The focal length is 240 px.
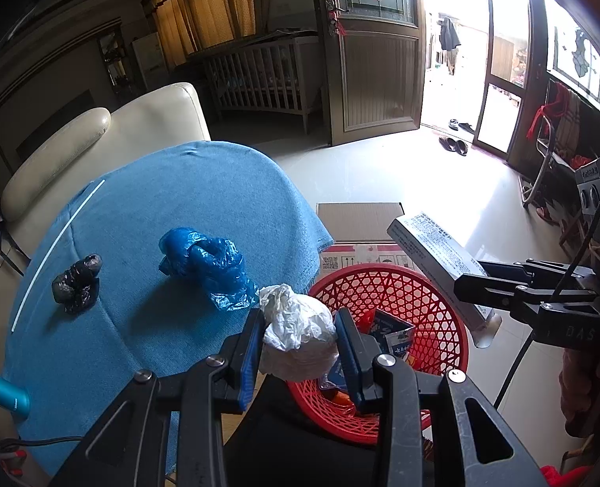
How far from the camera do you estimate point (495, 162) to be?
149.9cm

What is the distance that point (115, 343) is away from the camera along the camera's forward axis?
234 mm

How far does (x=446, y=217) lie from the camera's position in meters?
1.152

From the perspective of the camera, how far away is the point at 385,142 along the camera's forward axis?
5.599 ft

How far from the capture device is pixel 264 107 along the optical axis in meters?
1.946

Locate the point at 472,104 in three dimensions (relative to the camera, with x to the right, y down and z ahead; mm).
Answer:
(2373, -1943, 2277)

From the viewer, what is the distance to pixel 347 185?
1377 mm

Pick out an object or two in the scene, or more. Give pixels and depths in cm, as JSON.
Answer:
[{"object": "red basket", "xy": [396, 294], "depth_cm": 34.9}, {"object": "white crumpled bag", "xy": [297, 334], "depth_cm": 9.1}]

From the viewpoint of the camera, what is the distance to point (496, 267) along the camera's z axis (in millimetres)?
147

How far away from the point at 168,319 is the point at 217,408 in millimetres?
242

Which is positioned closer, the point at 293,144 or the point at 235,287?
the point at 235,287

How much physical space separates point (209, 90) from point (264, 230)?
265.6cm

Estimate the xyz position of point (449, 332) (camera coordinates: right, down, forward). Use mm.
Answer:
(210, 123, 276)

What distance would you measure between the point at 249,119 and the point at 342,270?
245.7 centimetres

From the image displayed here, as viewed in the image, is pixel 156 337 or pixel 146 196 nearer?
pixel 156 337

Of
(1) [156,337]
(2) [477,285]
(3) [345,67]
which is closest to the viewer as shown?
(2) [477,285]

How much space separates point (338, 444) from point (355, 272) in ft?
0.746

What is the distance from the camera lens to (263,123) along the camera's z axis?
2186 millimetres
